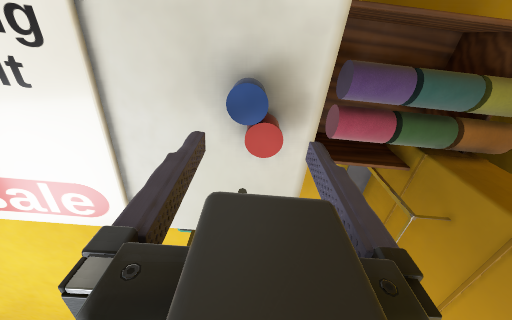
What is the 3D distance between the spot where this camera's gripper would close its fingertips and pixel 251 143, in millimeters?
19

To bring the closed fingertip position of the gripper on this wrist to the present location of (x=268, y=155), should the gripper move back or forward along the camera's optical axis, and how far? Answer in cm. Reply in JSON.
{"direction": "forward", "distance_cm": 2.4}

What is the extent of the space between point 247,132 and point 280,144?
31 mm

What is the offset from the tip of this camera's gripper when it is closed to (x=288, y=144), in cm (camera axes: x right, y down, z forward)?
(3.4, -0.5, 5.6)

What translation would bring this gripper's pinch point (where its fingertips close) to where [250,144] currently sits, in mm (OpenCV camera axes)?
(-6, -3, 18)

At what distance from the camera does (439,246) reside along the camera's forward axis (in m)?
0.642

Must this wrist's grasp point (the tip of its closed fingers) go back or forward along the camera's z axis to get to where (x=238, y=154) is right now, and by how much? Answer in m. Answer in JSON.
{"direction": "forward", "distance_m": 0.062}

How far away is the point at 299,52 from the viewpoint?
18.0cm

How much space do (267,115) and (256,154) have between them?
0.128ft

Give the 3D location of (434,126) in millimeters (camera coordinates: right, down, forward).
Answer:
(553, -104, 654)

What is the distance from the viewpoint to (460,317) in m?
0.565

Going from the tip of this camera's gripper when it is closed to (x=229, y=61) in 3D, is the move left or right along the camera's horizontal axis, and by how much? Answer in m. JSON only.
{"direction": "left", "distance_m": 0.024}

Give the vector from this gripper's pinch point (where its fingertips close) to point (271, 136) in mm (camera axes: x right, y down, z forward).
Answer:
(13, -9, 14)

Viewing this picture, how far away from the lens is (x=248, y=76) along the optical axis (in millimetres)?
190

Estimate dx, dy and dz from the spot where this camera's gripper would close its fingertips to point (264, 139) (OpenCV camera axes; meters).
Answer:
(0.007, -0.007, 0.016)

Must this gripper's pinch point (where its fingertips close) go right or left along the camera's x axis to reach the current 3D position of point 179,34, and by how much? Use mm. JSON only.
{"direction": "left", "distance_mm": 64}

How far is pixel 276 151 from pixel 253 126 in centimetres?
3.1

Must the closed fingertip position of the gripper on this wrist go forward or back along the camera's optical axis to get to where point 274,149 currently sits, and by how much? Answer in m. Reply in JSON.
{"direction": "forward", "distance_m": 0.020}

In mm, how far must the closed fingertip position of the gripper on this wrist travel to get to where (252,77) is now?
67

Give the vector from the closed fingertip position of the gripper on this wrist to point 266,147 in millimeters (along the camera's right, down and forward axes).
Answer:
(9, 0, 19)
